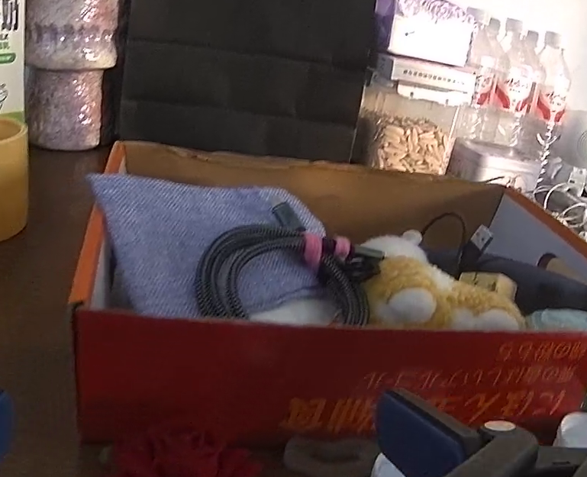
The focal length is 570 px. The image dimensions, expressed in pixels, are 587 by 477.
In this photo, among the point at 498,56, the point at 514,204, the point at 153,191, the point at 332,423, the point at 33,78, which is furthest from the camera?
the point at 498,56

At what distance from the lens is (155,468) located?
18.6 cm

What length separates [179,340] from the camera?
7.98 inches

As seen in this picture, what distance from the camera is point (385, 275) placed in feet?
0.988

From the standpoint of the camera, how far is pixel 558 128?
2.398ft

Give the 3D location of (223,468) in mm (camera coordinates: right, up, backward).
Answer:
(-24, -85, -197)

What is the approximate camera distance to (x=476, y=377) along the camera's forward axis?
0.805ft

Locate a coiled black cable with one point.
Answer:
(261, 271)

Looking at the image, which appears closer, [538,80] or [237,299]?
[237,299]

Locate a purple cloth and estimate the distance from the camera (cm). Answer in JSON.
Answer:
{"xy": [192, 240], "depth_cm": 29.9}

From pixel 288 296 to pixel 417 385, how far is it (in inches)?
3.38

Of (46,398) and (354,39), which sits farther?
(354,39)

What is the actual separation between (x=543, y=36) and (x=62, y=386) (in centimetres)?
73.9

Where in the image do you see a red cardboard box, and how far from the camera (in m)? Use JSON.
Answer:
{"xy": [353, 378], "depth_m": 0.229}

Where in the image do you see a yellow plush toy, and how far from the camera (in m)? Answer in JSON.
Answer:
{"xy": [421, 294], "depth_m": 0.289}

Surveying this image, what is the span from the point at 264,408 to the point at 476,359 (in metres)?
0.095

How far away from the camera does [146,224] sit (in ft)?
0.923

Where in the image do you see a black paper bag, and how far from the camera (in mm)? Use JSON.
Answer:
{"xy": [253, 11], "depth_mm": 553}

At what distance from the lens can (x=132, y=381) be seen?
0.209 metres

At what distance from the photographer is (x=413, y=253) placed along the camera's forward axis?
0.347 metres

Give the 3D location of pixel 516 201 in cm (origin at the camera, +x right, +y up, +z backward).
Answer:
(18.9, 3.1, -45.6)

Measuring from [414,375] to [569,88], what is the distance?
0.687 meters
